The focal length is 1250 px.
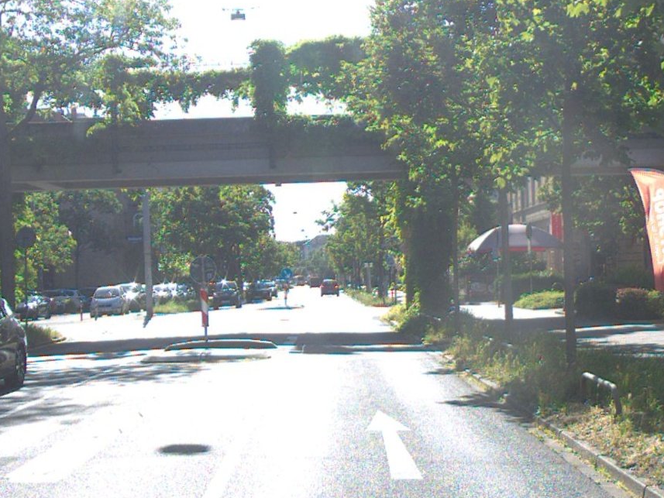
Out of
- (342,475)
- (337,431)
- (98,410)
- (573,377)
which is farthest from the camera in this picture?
(98,410)

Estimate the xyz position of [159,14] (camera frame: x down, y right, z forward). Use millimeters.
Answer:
(-6059, -4654, 34160)

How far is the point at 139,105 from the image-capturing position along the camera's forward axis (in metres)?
43.5

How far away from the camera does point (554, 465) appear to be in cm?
1014

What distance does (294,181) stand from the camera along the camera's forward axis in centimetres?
4278

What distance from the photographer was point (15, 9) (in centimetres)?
3750

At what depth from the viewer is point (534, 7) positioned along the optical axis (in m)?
14.9

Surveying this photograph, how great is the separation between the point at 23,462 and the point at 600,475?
483 cm

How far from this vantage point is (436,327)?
1228 inches

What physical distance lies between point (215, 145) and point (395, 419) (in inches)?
1036

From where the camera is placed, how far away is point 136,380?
1944 cm

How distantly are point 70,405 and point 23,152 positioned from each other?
78.0ft

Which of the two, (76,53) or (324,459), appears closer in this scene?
(324,459)

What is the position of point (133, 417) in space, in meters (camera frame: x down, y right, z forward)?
(1.79, -2.20, 13.94)

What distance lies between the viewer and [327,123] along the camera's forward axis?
38236 mm

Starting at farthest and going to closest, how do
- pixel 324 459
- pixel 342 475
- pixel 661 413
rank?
pixel 661 413 → pixel 324 459 → pixel 342 475

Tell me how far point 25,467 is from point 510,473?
13.1ft

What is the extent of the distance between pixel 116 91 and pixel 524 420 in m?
27.4

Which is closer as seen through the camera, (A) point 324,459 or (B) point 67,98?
(A) point 324,459

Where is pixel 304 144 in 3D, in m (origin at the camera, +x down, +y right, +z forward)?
(-3.03, -0.86, 38.33)

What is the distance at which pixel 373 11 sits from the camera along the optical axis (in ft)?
71.9

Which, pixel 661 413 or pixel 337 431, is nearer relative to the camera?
pixel 661 413

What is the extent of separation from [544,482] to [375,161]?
98.9 ft
